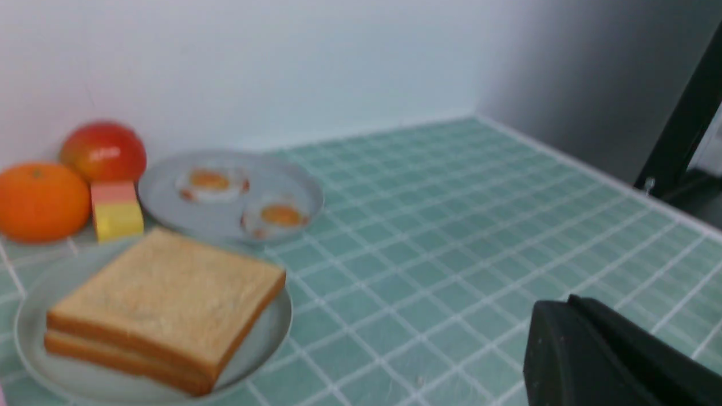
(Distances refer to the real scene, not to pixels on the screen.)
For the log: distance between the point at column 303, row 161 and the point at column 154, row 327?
40 cm
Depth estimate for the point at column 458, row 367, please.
42 cm
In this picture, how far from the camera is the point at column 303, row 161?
71 cm
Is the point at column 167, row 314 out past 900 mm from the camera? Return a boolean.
False
